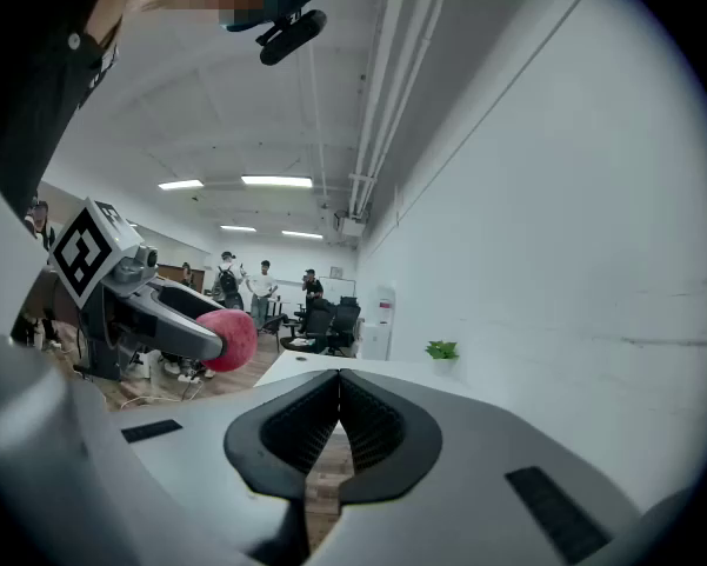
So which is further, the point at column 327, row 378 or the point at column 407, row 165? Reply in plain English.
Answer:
My answer is the point at column 407, row 165.
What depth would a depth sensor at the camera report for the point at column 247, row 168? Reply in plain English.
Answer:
About 306 centimetres from the camera.
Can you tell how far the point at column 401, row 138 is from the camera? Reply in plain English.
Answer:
I'd estimate 219 centimetres.
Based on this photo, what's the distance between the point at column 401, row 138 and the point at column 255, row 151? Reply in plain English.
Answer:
Just about 262 centimetres.
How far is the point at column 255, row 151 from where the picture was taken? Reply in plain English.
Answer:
I'd estimate 259 centimetres.
